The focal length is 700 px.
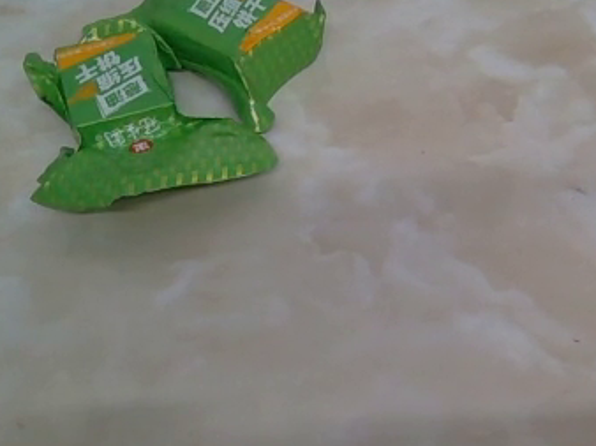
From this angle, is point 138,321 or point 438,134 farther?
point 438,134

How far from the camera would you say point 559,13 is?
262 mm

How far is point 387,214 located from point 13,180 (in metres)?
0.116

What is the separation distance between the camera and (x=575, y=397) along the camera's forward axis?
156mm

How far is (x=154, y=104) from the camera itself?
0.712 feet

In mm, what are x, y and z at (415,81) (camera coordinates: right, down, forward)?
(41, -48, 242)

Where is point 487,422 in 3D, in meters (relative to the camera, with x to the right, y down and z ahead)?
(0.044, 0.047, 0.155)

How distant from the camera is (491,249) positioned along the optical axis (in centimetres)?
18.9

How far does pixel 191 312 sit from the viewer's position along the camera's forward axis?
0.186m

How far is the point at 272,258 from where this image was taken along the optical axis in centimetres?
19.6

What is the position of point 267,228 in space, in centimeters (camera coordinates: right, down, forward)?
(-0.8, 0.2, 20.4)

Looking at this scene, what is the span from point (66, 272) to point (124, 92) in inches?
2.27

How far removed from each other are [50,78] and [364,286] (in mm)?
121

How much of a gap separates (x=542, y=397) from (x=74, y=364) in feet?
0.381

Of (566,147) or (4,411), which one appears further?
(566,147)

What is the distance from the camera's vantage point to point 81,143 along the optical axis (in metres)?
0.213

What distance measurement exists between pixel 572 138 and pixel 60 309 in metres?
0.160

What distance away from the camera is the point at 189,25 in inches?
9.56

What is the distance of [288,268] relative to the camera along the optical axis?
19.3 centimetres

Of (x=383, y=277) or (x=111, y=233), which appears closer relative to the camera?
(x=383, y=277)

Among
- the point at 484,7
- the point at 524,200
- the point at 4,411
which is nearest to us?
the point at 4,411

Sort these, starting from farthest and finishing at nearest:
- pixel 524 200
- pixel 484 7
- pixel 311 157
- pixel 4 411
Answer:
1. pixel 484 7
2. pixel 311 157
3. pixel 524 200
4. pixel 4 411

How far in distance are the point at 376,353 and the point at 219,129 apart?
8.5 centimetres
